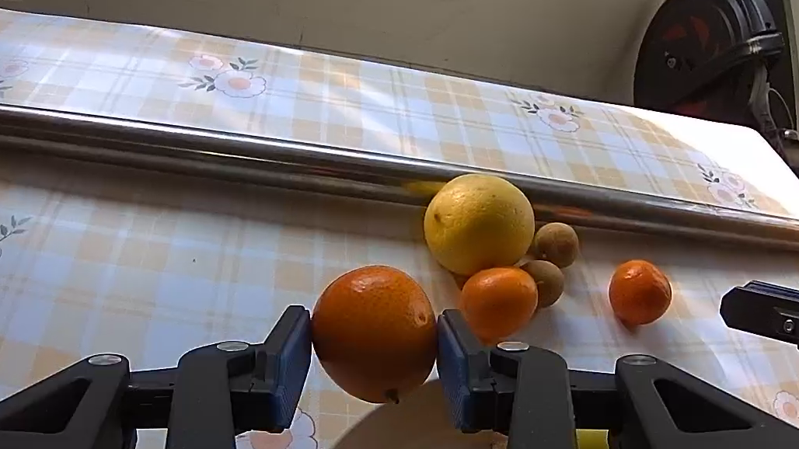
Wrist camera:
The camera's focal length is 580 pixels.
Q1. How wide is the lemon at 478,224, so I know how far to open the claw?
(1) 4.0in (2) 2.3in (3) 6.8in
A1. 2

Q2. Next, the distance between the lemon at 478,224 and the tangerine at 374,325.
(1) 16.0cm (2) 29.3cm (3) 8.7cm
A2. 1

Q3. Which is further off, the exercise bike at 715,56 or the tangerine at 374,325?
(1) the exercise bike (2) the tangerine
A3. 1

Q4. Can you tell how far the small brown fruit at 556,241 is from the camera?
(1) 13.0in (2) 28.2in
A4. 1

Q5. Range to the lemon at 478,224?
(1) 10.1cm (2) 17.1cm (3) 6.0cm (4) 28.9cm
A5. 4

